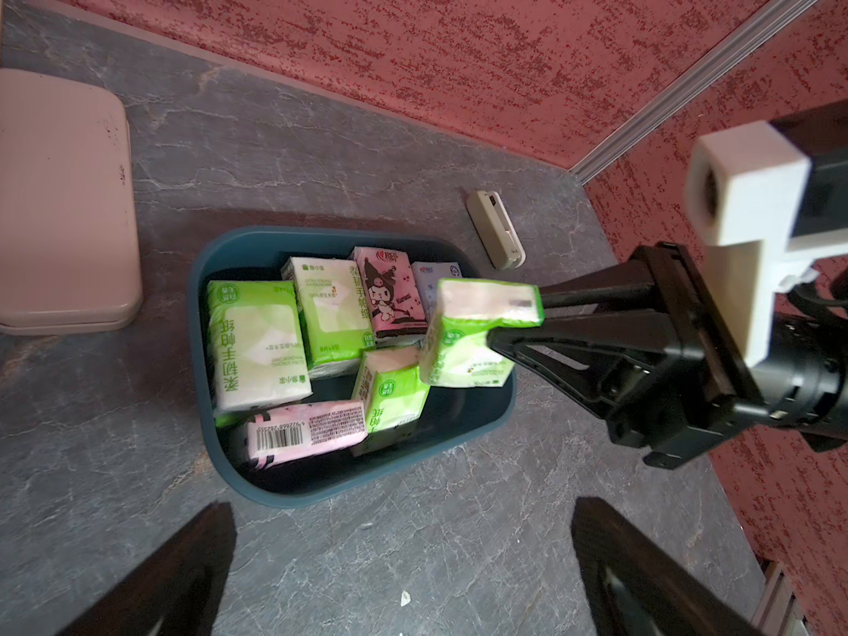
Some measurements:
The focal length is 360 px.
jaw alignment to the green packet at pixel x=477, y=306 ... 36 mm right, 12 mm up.
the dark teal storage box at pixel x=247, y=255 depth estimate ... 241 mm.
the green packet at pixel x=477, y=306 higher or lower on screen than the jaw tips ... Higher.
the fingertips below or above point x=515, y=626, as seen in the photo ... Above.
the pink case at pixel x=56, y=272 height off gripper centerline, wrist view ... 18 mm up.
